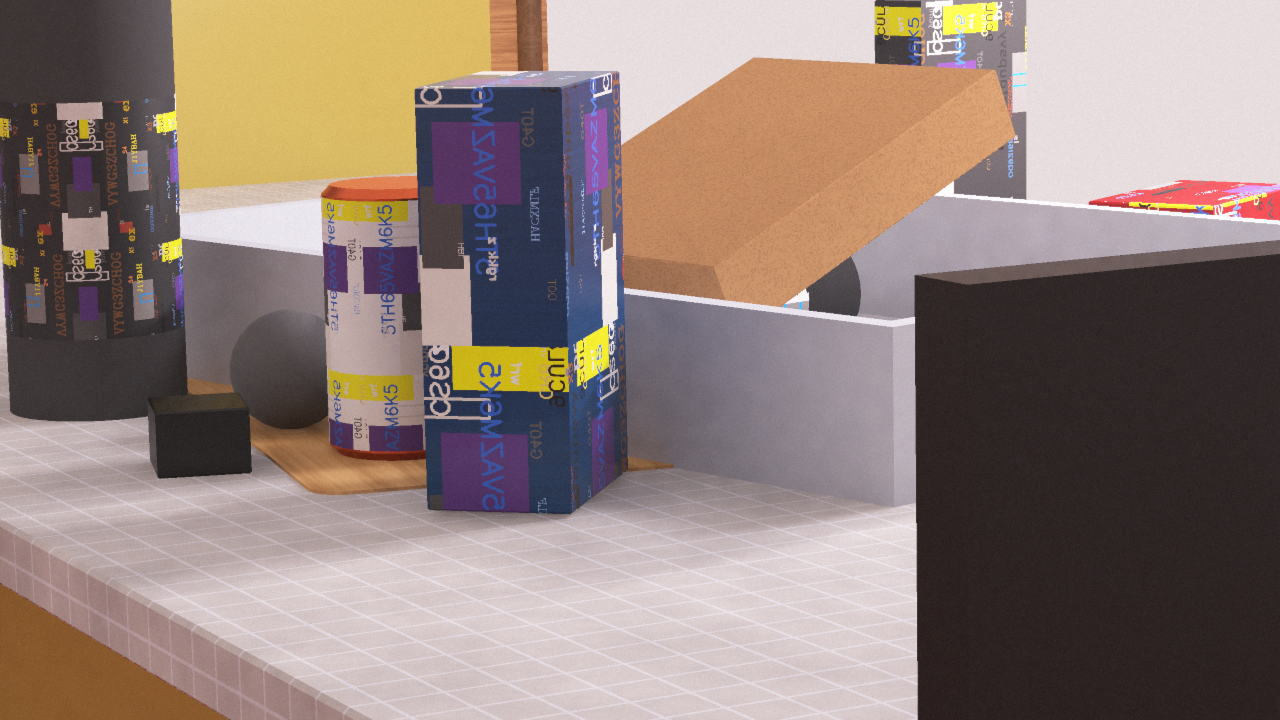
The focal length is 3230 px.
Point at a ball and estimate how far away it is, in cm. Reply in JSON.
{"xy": [282, 369], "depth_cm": 149.9}
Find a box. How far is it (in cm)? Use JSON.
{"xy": [521, 289], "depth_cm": 130.8}
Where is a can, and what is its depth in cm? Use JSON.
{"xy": [373, 318], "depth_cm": 143.1}
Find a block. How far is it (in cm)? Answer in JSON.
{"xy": [199, 435], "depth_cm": 142.2}
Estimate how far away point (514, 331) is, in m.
1.312
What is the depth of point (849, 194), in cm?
151.6
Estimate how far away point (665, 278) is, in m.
1.498
